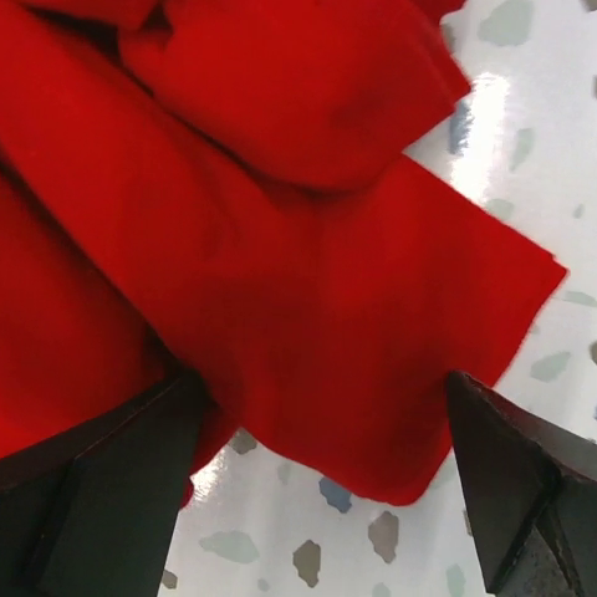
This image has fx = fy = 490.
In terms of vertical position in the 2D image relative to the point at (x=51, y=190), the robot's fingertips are further down.
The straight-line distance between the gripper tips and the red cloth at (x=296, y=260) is 4 cm.
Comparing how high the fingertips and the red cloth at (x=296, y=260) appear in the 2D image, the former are lower.
